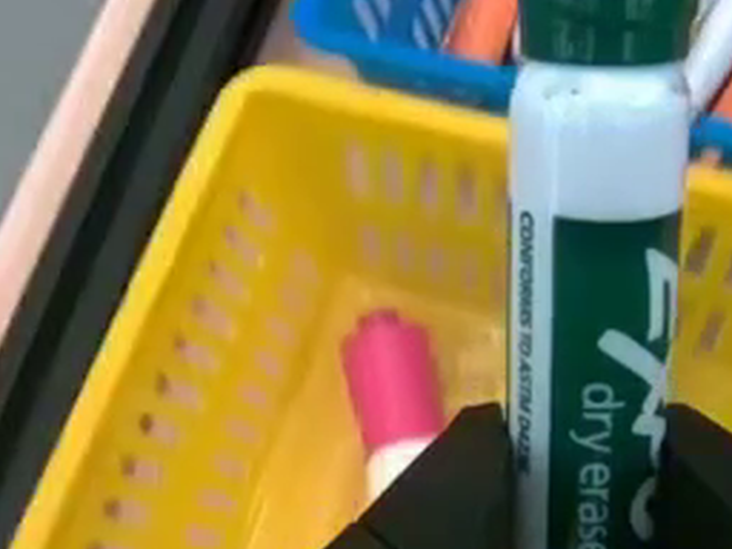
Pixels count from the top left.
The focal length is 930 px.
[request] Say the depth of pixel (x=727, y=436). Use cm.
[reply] 9.1 centimetres
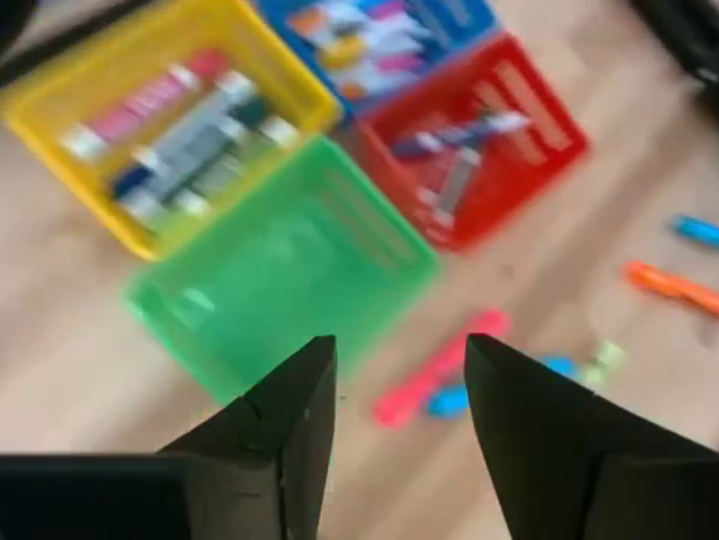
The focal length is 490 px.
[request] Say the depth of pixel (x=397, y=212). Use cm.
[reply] 30.1 centimetres
